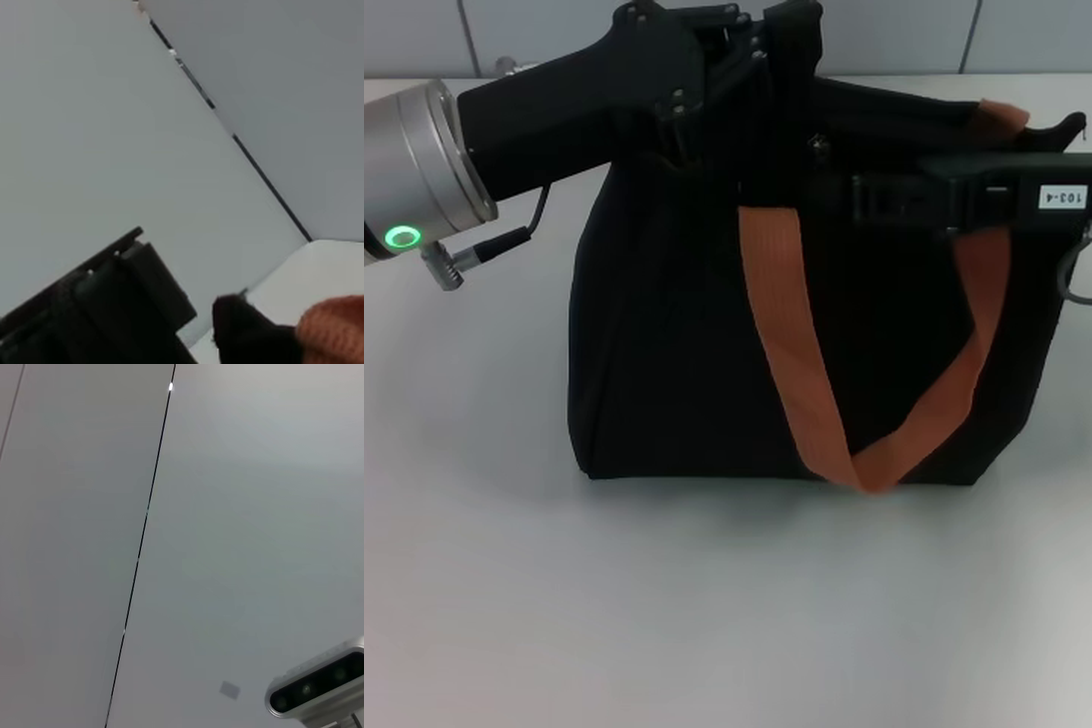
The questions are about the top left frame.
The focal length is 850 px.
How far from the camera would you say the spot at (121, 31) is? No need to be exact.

87 centimeters

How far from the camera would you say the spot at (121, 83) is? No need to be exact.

87 centimeters

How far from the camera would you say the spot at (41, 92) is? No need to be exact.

84 centimeters

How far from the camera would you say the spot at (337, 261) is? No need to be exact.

84 centimeters

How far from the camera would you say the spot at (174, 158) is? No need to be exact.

90 centimeters

